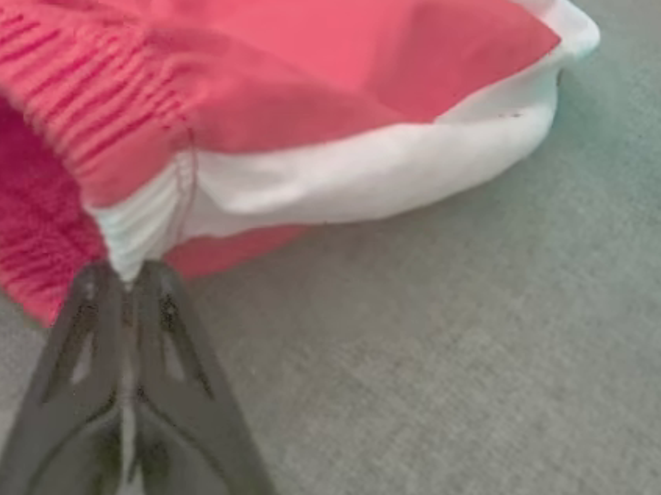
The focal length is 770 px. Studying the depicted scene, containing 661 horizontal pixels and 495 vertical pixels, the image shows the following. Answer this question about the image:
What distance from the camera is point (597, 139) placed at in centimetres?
26.5

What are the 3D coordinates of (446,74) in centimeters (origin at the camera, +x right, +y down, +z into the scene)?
(2.7, -4.3, 20.0)

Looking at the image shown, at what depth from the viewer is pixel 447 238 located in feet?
0.642

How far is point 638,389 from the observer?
0.613ft

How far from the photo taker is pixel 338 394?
5.81 inches

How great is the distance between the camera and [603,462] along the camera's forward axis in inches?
6.55

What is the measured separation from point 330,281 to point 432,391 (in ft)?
0.096

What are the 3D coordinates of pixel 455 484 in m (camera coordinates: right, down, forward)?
(0.021, 0.042, 0.147)

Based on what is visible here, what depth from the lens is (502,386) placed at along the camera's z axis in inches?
6.67

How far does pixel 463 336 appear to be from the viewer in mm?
174

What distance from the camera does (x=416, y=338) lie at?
0.168 m

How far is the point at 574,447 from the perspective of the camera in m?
0.166

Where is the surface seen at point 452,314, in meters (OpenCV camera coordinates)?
(0.025, 0.014, 0.178)
